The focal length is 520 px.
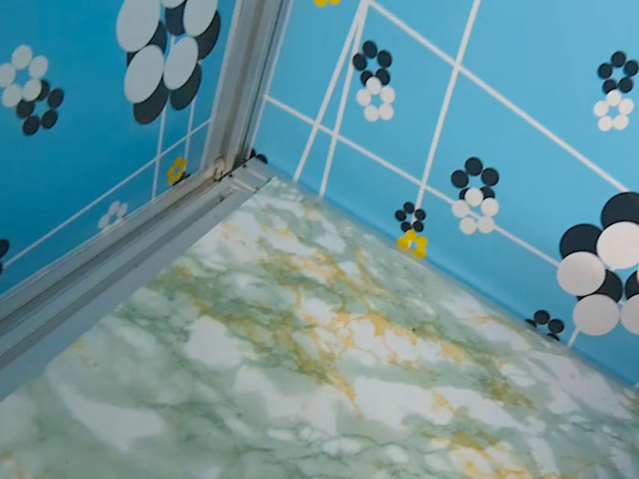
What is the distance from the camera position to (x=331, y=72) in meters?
0.59

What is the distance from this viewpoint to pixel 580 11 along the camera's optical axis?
462mm

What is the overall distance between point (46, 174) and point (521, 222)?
445mm

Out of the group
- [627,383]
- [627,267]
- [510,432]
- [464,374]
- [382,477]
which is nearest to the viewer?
[382,477]

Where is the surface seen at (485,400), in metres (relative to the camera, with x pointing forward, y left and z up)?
(0.463, -0.161, -0.144)

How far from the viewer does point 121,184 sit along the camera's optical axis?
526mm

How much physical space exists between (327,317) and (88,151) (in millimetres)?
226

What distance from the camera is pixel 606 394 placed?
0.53 meters

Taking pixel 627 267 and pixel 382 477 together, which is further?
pixel 627 267

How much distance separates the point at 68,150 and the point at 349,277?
250 mm

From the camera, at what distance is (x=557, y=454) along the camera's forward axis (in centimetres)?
43.9

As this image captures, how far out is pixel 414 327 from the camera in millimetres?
508

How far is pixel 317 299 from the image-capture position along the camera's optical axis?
49.4 centimetres

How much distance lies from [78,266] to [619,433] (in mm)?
540

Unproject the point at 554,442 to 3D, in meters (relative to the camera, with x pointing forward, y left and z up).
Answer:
(0.450, -0.228, -0.184)

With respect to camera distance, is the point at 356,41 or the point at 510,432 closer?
the point at 510,432

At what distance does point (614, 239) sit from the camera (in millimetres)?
530

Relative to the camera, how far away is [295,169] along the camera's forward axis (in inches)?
25.74

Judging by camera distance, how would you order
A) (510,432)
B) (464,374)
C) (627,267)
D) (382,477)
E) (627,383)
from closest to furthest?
(382,477), (510,432), (464,374), (627,267), (627,383)

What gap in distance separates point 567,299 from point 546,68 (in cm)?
25.4

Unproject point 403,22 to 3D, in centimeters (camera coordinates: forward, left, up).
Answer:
(53.4, -9.0, 20.2)

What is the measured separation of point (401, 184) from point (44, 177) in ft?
1.11

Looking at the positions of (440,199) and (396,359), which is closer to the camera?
(396,359)
